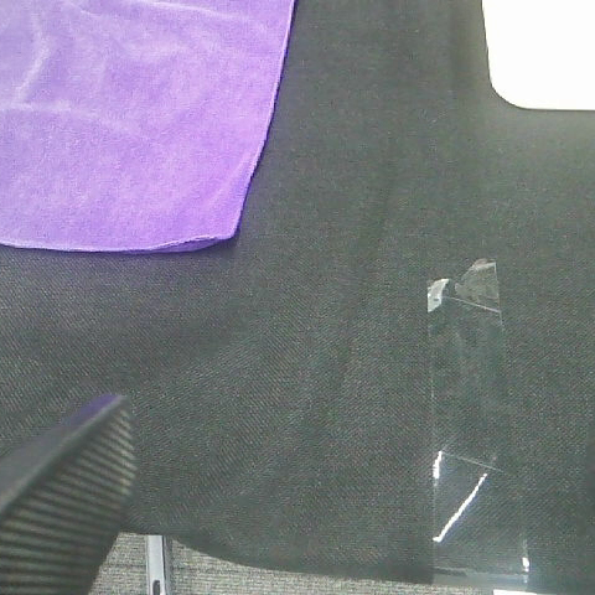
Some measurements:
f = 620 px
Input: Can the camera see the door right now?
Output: No.
